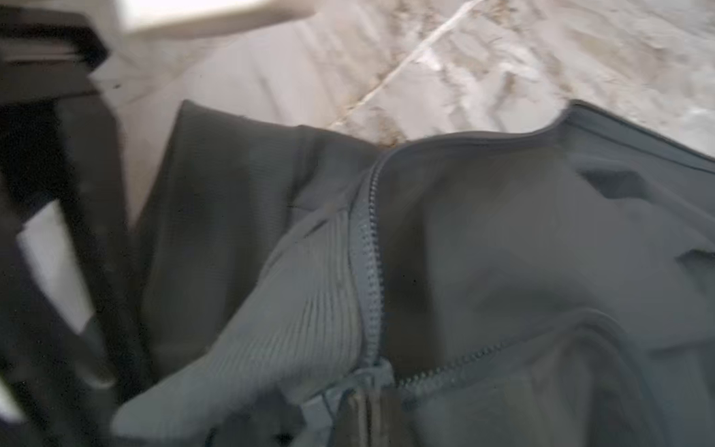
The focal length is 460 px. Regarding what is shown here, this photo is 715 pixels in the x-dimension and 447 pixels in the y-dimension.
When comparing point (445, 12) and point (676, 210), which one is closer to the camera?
point (676, 210)

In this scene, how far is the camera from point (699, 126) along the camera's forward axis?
35.4cm

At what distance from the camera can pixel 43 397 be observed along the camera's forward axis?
0.321 ft

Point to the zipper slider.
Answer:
(340, 393)

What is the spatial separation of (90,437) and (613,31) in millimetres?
439

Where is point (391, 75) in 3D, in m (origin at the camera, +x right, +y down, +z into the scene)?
(0.023, -0.093, 0.294)

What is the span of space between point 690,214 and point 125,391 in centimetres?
31.1

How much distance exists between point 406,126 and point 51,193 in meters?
0.20

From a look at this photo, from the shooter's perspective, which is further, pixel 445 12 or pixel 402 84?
pixel 445 12

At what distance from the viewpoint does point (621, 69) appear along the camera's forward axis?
0.36 metres

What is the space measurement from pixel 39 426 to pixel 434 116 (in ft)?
0.80

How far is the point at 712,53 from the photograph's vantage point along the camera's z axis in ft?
1.32

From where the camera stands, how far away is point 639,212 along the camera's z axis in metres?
0.27

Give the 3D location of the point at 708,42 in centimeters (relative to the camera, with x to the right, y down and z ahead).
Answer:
(33.6, -16.2, 40.9)

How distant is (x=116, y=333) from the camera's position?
0.403 ft

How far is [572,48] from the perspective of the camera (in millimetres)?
354

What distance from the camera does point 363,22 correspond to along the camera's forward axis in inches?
12.06

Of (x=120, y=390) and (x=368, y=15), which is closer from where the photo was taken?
(x=120, y=390)
